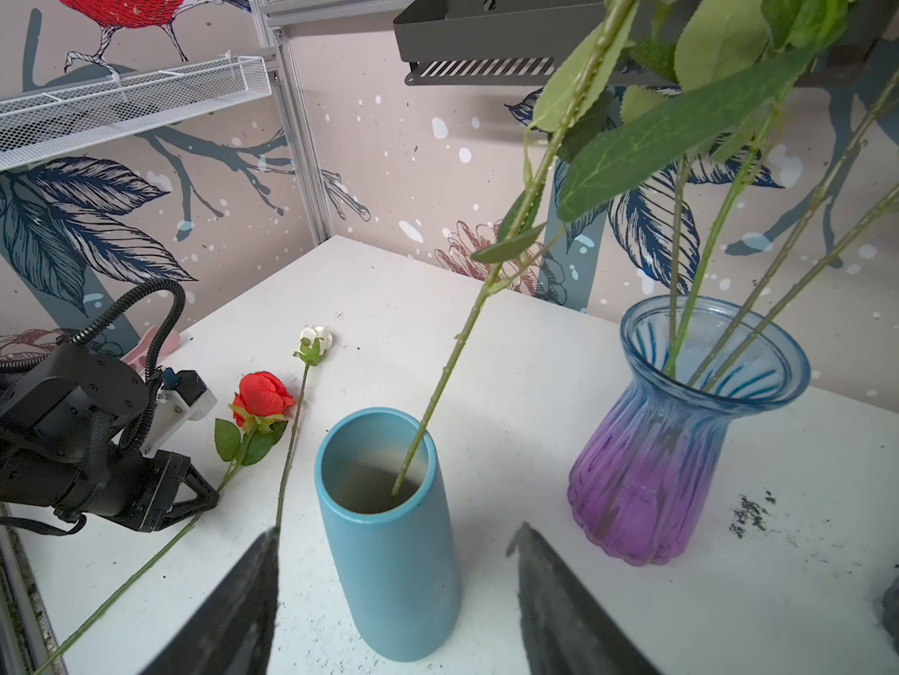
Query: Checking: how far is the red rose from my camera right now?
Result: 0.490m
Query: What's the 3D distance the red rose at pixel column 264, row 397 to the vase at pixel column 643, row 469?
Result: 0.414m
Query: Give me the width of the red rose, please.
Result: 0.069m
